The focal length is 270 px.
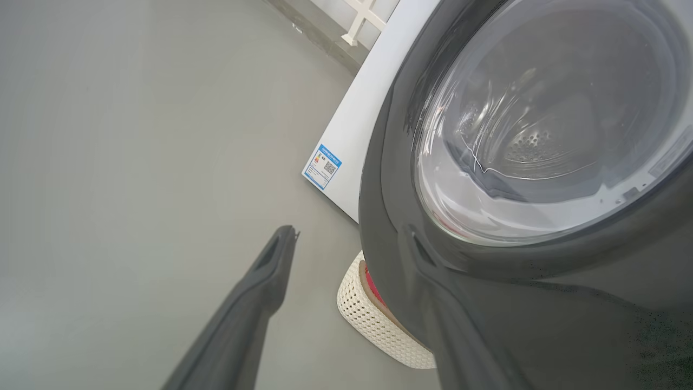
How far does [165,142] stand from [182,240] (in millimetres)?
229

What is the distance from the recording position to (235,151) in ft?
2.074

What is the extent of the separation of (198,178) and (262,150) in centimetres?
18.6

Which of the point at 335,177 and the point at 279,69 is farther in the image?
the point at 279,69

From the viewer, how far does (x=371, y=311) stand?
19.31 inches

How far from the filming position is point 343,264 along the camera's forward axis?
0.632 m

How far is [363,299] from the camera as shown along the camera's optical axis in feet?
1.645

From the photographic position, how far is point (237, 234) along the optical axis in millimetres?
524

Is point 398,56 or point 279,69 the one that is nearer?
point 398,56

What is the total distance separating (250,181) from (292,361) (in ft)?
1.267

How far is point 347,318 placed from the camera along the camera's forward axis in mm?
553

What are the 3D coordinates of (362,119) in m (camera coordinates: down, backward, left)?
(-0.172, -0.514, -0.031)

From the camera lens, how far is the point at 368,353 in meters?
0.544

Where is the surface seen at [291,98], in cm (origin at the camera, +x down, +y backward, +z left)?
(-36.0, -86.5, 18.1)

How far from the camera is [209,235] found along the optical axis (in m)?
0.492

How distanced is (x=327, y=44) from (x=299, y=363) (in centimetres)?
115.1

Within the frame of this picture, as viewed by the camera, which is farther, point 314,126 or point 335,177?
point 314,126

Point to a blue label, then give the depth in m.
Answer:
[323, 166], 0.613 m
